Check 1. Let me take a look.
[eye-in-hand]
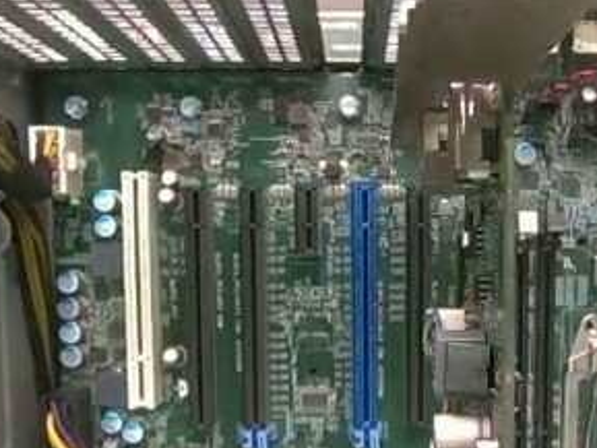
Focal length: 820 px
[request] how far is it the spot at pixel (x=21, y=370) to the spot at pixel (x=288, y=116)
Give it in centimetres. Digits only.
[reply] 13.3
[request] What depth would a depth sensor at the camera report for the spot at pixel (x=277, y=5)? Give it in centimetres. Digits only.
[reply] 23.3
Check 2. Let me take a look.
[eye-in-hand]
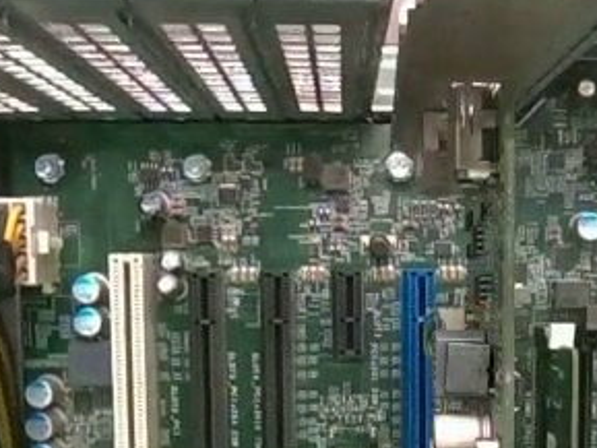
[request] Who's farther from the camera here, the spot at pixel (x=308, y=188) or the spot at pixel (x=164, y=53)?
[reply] spot at pixel (x=308, y=188)
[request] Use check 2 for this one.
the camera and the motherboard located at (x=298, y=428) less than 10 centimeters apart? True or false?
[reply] False
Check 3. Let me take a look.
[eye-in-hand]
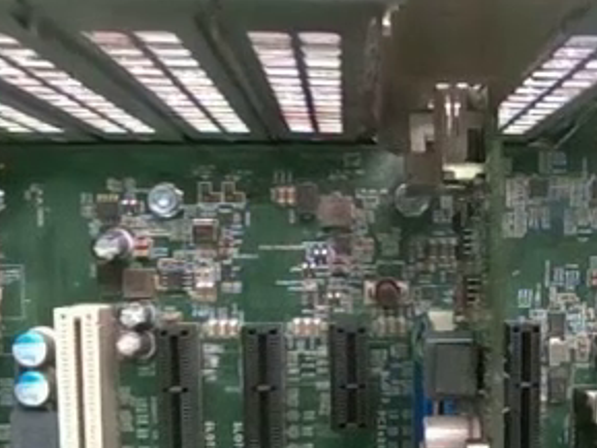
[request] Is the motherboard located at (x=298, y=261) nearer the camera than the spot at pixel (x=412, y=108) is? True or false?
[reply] False
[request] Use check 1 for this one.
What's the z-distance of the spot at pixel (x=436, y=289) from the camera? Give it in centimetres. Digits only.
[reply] 30.2
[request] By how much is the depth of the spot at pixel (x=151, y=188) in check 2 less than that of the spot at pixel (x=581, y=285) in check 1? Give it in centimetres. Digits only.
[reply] 5.6
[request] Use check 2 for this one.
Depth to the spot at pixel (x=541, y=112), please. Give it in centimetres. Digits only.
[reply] 23.9
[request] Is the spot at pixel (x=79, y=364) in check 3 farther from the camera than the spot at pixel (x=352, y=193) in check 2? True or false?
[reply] False
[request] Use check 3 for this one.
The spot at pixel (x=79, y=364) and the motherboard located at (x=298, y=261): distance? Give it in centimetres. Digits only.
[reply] 5.5
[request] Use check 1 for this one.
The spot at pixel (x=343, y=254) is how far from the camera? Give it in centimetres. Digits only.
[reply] 30.6
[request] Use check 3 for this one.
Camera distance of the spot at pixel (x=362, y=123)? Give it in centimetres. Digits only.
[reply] 17.1
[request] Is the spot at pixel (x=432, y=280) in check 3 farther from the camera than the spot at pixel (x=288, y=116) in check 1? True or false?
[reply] False
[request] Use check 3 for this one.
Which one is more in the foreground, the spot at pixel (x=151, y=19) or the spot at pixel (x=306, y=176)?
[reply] spot at pixel (x=151, y=19)
